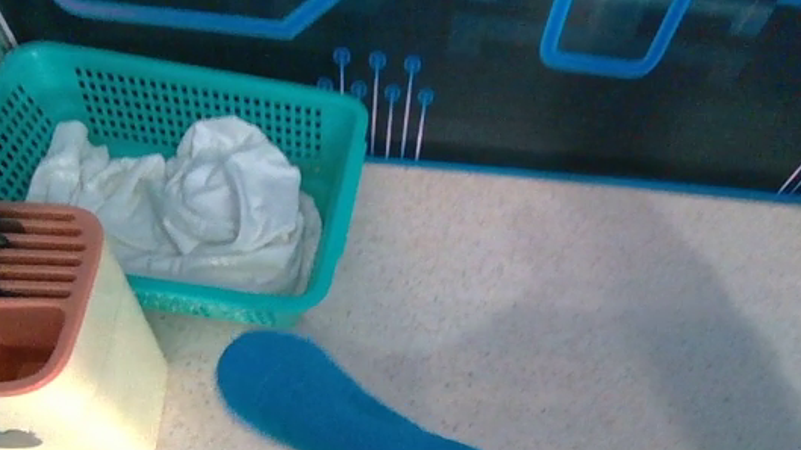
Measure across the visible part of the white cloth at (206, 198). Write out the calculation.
Real size ≈ 27.7 cm
Opposite edges: (33, 175), (317, 214)
Apparent size = √((317 - 33)² + (214 - 175)²) = 287 px
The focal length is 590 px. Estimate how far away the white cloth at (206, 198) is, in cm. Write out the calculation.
Distance = focal length × real size / apparent size = 590 × 27.7 / 287 = 56.9 cm
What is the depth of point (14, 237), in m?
0.370
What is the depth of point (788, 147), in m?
0.737
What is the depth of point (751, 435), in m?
0.600
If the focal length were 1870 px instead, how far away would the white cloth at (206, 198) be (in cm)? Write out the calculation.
Distance = focal length × real size / apparent size = 1870 × 27.7 / 287 = 180.5 cm
